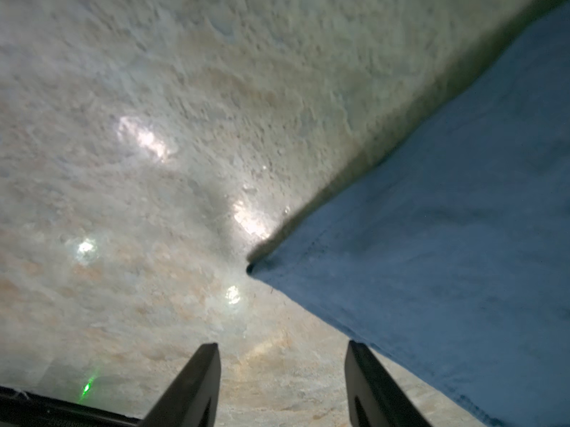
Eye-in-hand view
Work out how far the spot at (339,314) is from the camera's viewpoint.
14.3 cm.
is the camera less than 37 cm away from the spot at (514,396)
Yes.
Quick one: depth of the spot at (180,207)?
9.7 cm.
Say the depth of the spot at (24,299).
12.0 cm.
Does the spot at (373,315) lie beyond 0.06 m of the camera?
Yes.
